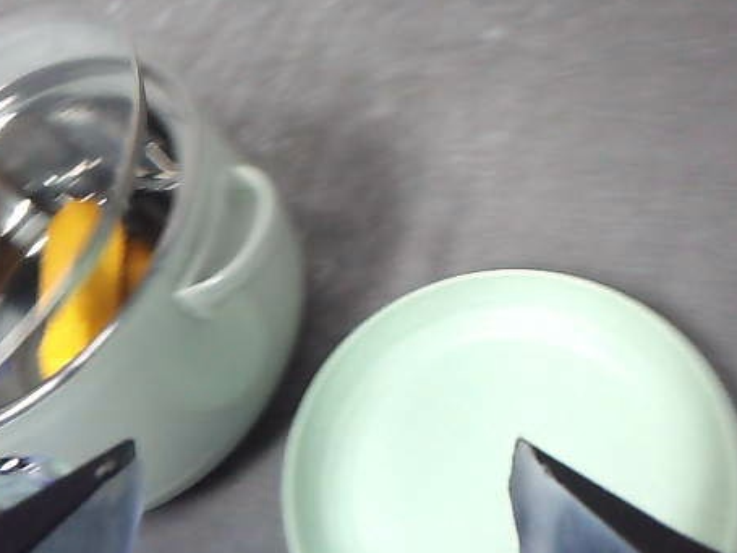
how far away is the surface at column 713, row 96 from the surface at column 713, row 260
About 10 cm, straight-line.
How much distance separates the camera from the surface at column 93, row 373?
About 30 cm from the camera.
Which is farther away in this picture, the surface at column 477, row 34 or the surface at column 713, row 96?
the surface at column 477, row 34
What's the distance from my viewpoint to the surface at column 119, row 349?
It's 30 cm away.
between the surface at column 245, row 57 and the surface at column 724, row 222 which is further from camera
I'd go with the surface at column 245, row 57.
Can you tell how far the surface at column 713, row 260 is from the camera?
Close to 36 cm.
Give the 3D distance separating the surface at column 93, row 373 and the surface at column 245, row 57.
Close to 37 cm.
